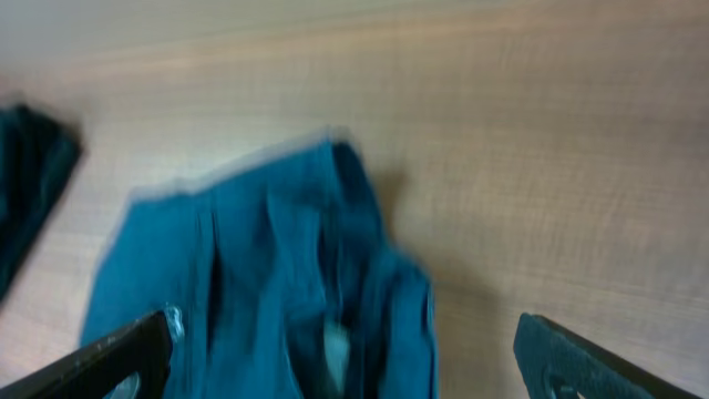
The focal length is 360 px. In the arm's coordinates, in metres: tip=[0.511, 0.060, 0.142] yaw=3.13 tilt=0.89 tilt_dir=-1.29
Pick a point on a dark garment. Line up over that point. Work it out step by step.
Dark garment: pixel (261, 251)
Where the gripper would land: (422, 343)
Error right in the picture ≈ -0.104 m
Error up in the picture ≈ 0.058 m
Picture right, in the arm's axes = (cos(yaw), sin(yaw)) = (cos(3.13), sin(3.13)) = (-1.000, 0.012)
Picture up, in the arm's axes = (-sin(yaw), cos(yaw)) = (-0.012, -1.000)
Move = error right · picture right + error up · picture up = -0.104 · (-1.000, 0.012) + 0.058 · (-0.012, -1.000) = (0.103, -0.059) m
Target = tip + move = (0.511, 0.060) + (0.103, -0.059) = (0.614, 0.001) m
Length of the move = √(0.103² + (-0.059)²) = 0.119 m
Lined up before moving (within 0.02 m)? 0.119 ≥ 0.02, so no
